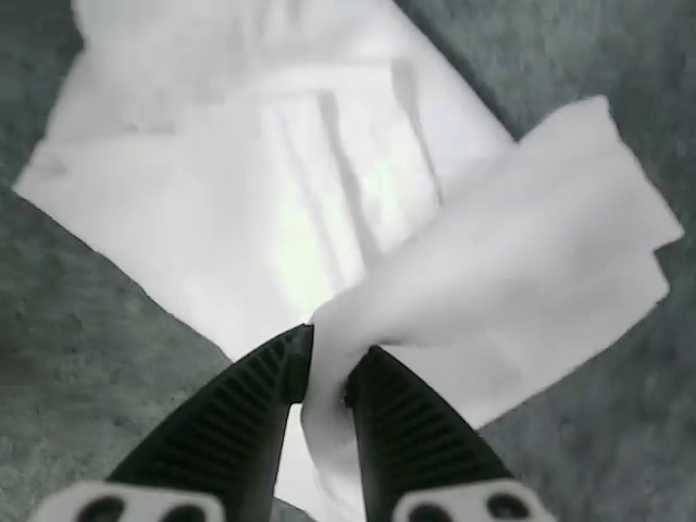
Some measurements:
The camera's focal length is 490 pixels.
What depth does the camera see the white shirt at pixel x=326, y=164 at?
about 15.9 centimetres
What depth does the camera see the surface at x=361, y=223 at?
about 16.2 centimetres
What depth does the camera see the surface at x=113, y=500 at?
about 7.0 centimetres
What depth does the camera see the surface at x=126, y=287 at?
about 18.6 centimetres
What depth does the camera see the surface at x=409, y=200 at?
about 16.2 centimetres
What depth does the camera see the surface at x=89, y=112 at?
about 16.3 centimetres
